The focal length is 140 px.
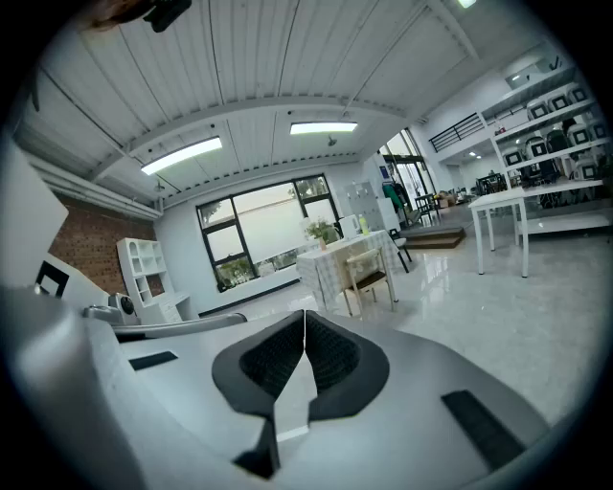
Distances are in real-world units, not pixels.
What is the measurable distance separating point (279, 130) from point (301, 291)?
3.016m

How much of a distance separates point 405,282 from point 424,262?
664 millimetres

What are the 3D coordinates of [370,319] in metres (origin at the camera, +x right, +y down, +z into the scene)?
(0.628, 0.765, 1.274)

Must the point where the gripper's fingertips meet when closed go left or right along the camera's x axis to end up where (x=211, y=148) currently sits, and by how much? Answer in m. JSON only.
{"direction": "left", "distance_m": 1.291}

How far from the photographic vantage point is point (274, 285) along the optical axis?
3.257 meters

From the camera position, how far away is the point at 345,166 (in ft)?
12.793

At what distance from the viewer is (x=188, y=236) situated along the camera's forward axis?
2826mm

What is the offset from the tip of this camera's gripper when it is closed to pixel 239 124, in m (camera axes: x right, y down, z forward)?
(-0.996, -1.814, 1.589)

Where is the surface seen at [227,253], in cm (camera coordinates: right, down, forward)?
(-194.7, 26.4, 327.8)

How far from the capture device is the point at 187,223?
2.835 meters

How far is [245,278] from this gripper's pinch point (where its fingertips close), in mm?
3656

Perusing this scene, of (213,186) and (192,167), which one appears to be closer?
(192,167)

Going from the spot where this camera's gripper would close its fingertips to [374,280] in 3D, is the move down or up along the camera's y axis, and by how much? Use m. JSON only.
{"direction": "down", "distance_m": 0.287}

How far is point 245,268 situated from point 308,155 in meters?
3.237

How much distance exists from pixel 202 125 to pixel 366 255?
2576 millimetres

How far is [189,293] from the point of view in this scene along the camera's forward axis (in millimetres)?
2636

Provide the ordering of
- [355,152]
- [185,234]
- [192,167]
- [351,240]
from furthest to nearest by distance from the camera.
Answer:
[355,152] > [185,234] > [192,167] > [351,240]

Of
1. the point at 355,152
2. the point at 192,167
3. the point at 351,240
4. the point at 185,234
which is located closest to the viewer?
the point at 351,240

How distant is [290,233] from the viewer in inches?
145.18

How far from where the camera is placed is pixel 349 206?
340.0cm

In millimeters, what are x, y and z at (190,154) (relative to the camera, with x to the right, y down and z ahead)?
(-1560, -1175, 1439)

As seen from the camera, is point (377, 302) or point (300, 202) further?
point (300, 202)

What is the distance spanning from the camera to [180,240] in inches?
108.52

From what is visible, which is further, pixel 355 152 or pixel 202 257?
pixel 355 152

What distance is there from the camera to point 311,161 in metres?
3.504

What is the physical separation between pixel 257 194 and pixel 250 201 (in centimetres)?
24.8

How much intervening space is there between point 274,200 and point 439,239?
382.6 centimetres
